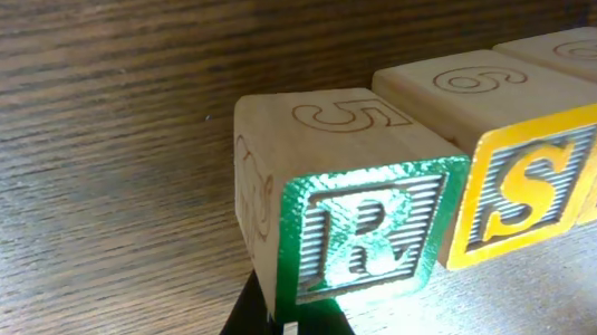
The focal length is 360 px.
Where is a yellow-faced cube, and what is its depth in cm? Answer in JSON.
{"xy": [536, 120], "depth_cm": 5.5}
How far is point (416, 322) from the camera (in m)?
0.14
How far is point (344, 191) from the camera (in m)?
0.05
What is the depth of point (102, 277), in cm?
8.4
